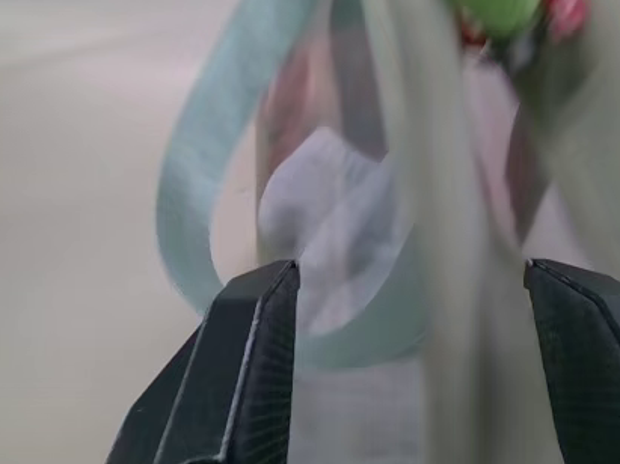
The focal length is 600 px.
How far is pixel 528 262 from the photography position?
0.104m

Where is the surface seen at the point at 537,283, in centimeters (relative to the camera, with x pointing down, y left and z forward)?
(0.8, -3.7, 9.4)

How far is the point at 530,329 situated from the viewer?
0.094 m

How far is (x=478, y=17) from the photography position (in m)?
0.127

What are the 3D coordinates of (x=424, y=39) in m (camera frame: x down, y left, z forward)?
(-0.038, -0.023, 0.116)

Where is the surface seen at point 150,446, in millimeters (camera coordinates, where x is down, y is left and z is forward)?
(22, 16, 61)

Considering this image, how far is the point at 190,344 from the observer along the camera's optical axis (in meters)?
0.072

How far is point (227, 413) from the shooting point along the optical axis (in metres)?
0.062

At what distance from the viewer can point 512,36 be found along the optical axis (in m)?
0.130

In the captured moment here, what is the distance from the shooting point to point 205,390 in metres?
0.065

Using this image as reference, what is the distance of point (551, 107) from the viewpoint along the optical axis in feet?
0.431

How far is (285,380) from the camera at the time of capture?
0.275ft
